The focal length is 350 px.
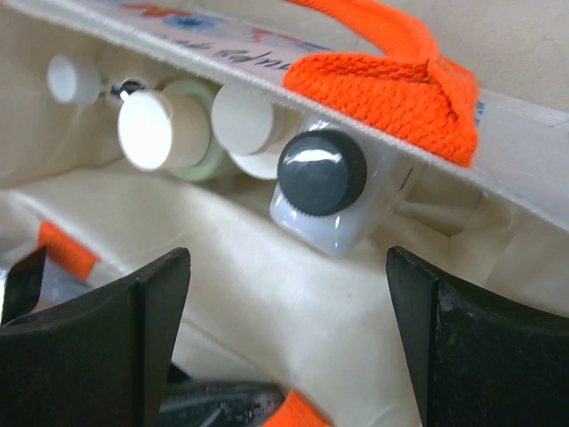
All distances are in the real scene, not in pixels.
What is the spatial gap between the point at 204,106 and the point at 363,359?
179 mm

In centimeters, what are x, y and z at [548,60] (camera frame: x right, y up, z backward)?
(17.5, 10.7, -23.5)

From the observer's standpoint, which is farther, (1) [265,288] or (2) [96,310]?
(1) [265,288]

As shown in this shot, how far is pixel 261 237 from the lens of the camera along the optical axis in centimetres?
22.8

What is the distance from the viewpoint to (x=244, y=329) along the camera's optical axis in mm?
213

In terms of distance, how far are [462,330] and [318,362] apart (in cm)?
12.6

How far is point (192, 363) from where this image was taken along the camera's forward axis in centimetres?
20.9

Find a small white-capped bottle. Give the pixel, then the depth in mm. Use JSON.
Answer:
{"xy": [73, 78], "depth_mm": 221}

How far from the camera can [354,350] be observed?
0.19m

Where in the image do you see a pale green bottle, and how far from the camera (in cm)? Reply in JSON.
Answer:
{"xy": [191, 147], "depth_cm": 21.5}

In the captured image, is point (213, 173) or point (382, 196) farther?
point (213, 173)

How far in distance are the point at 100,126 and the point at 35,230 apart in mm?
111

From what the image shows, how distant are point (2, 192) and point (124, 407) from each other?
0.608 feet

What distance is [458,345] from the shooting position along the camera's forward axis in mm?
86

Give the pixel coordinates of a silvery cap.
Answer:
(129, 88)

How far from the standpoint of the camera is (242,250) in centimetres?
23.0

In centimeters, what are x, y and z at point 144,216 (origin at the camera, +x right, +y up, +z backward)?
(-10.0, 0.1, -23.9)

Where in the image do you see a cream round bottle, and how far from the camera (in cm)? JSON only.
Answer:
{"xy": [249, 120], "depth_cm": 17.8}

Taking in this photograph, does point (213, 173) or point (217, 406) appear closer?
point (217, 406)

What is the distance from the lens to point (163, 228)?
23.9 centimetres

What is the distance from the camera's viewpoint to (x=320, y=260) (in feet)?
0.70

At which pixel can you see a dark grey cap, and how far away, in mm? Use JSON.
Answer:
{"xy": [322, 178], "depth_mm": 136}
